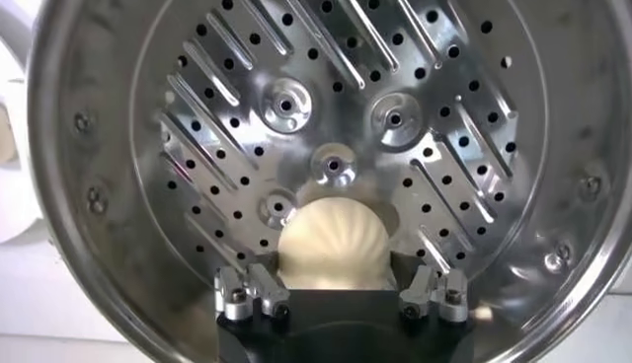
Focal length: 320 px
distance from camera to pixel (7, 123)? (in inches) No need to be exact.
I'd estimate 14 inches.

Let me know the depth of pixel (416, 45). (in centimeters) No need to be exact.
Approximately 20 centimeters.

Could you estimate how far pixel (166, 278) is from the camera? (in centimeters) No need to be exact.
Estimated at 24 centimeters.

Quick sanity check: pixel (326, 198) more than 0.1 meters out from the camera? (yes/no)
Yes.

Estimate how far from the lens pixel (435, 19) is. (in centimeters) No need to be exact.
It's about 19 centimeters away.

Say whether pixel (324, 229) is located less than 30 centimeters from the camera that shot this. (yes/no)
Yes.

